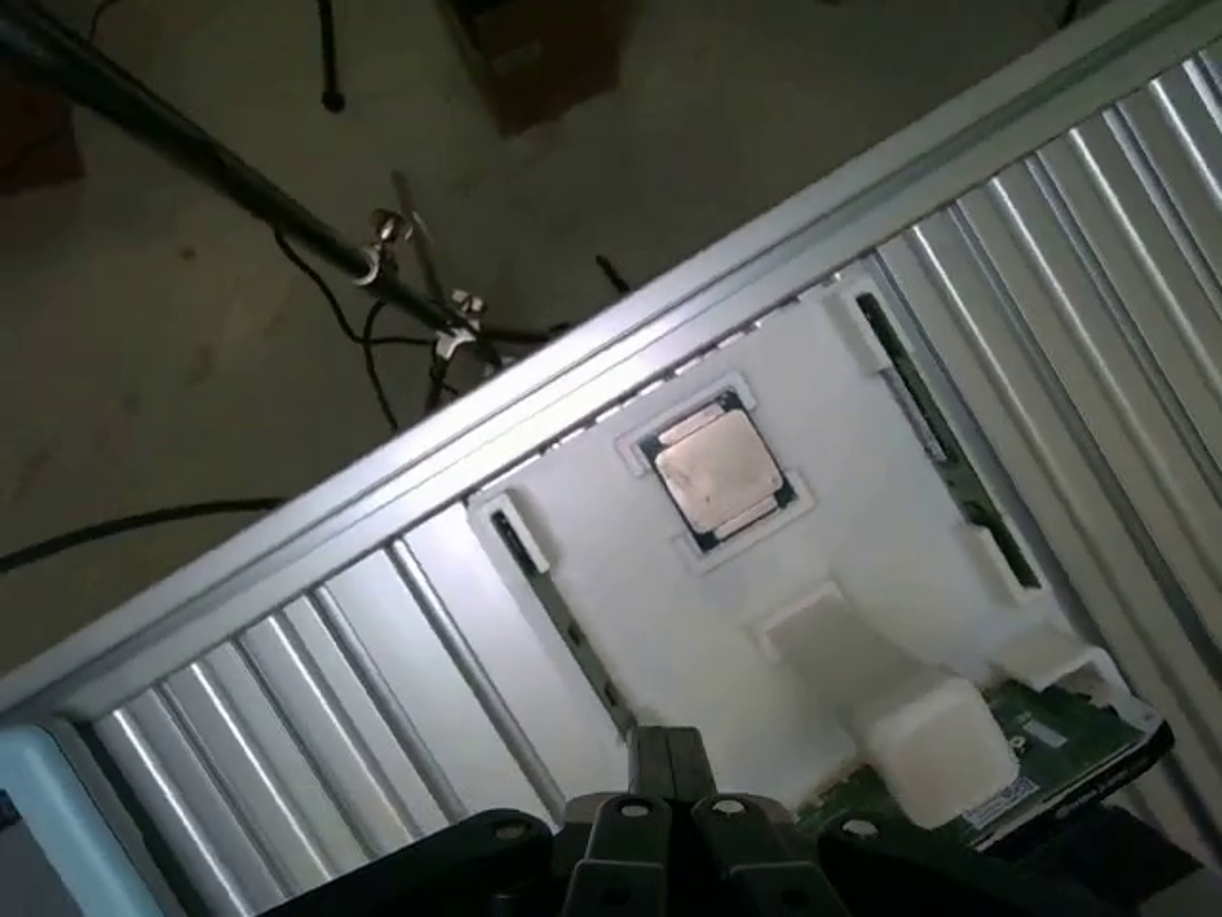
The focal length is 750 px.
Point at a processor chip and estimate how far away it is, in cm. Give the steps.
Position in the image: (722, 478)
Edges: (687, 419), (749, 524)
Span in the image = √((749 − 687)² + (524 − 419)²) = 122 px
True span ≈ 4.9 cm
Distance from the camera = focal length × true span / span in the image = 750 × 4.9 / 122 = 30.1 cm
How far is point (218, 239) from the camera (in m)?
1.163
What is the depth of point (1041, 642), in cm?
30.2
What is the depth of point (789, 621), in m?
0.308
